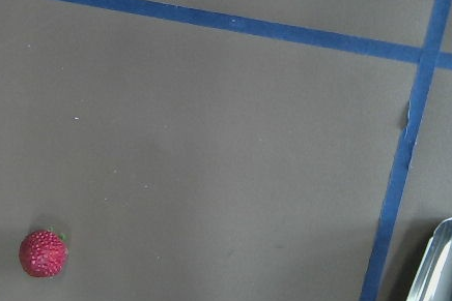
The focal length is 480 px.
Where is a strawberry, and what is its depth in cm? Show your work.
Position in the image: (43, 252)
Endpoints: (19, 253), (67, 253)
Span in the image = 67 - 19 = 48 px
Actual span ~ 3.2 cm
Depth = focal length * actual span / span in the image = 480 * 3.2 / 48 = 32.0 cm
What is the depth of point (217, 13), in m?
0.310
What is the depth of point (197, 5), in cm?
31.1
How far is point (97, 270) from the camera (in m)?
0.334
